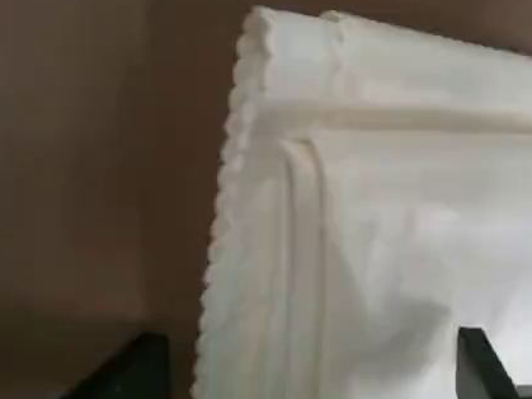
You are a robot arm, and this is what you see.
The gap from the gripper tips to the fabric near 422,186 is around 5.8 cm.
